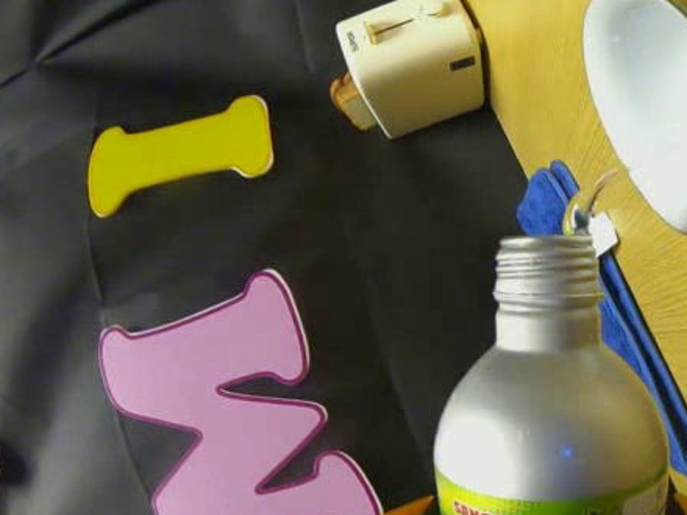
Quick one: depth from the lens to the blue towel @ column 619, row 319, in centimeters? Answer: about 34 cm
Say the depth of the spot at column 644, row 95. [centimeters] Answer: about 11 cm
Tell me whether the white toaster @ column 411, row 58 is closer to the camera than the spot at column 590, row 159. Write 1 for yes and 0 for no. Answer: 0
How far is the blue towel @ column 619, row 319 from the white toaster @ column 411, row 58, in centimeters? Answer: about 43 cm
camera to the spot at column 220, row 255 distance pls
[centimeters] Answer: about 70 cm
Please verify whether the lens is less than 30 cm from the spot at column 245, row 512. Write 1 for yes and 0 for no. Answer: 0
